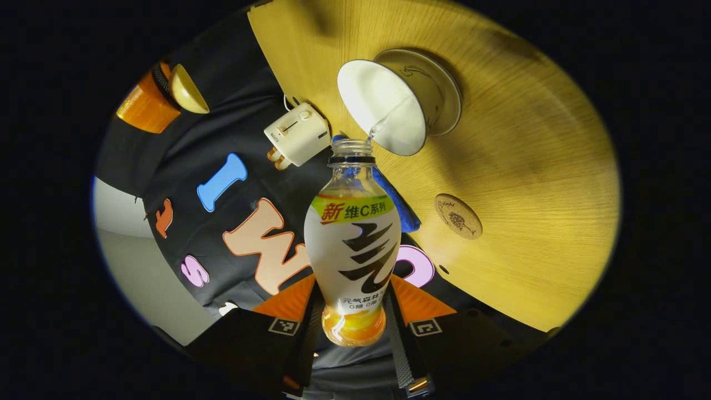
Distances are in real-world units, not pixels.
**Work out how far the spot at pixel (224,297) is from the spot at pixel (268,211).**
roughly 590 millimeters

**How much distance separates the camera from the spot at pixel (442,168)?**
Maybe 193 millimeters.

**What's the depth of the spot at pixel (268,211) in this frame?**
It's about 634 millimeters away.

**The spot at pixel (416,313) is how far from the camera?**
74 millimeters, roughly.

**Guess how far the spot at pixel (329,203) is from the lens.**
Roughly 86 millimeters.

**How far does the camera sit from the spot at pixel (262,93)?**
Approximately 646 millimeters.

